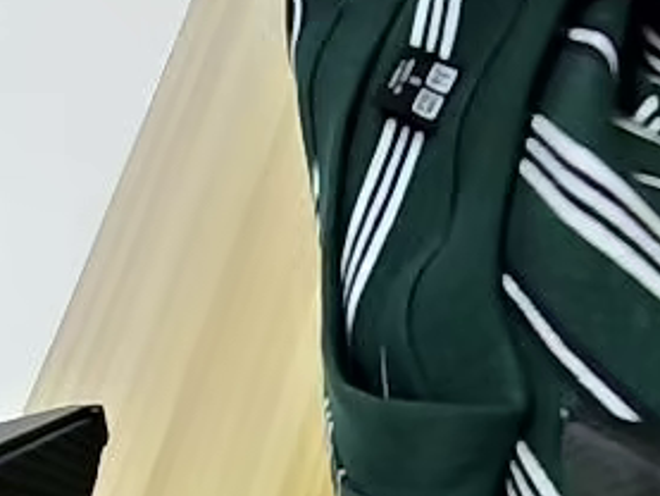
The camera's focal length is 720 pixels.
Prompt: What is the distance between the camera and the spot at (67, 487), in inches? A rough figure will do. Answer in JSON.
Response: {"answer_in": 3}

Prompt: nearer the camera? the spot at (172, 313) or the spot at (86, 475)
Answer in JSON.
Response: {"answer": "spot at (86, 475)"}

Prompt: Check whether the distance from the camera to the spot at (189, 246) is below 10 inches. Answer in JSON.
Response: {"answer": false}

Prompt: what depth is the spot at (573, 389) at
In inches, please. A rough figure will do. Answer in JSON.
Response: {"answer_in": 4}

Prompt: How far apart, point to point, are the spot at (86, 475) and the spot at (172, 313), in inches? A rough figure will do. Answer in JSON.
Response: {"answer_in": 14}

